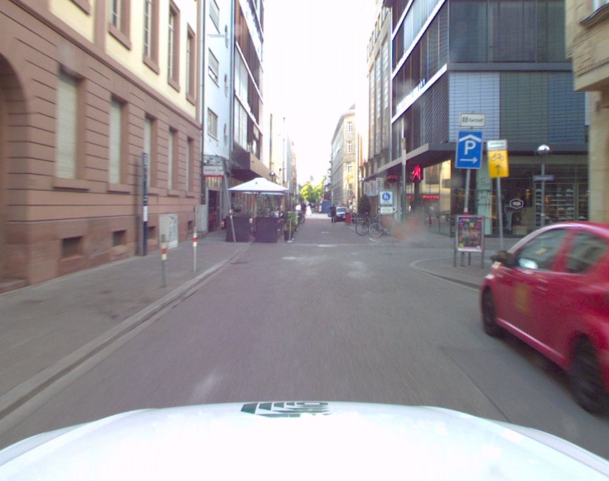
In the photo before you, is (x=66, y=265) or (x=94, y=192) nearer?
(x=66, y=265)

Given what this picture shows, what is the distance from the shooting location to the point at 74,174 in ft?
36.2

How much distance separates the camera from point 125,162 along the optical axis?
13.8 metres

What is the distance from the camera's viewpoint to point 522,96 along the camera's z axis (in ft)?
78.4

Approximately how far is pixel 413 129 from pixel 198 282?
952 inches

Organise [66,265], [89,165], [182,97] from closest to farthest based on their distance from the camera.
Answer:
1. [66,265]
2. [89,165]
3. [182,97]

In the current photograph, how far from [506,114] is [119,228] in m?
18.2

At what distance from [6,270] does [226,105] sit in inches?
886

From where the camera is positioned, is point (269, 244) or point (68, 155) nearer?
point (68, 155)

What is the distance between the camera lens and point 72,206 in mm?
10561

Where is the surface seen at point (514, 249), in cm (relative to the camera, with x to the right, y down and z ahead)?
(233, 8, 611)

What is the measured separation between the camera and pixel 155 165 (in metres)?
16.5

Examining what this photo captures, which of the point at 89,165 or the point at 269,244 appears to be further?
the point at 269,244

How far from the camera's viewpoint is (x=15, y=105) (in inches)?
333

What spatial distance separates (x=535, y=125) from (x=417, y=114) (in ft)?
26.9

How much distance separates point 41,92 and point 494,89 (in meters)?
20.2

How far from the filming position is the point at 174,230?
17298 mm

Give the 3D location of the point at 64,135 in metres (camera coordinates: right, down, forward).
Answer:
(-4.94, -2.13, 10.51)

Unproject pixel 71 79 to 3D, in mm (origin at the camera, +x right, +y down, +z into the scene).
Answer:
(-4941, -3367, 10766)

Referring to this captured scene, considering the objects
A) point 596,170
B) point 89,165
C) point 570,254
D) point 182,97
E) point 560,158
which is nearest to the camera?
point 570,254

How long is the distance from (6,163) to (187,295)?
383cm

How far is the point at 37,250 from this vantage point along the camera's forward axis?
29.9ft

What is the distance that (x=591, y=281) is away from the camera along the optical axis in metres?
4.36
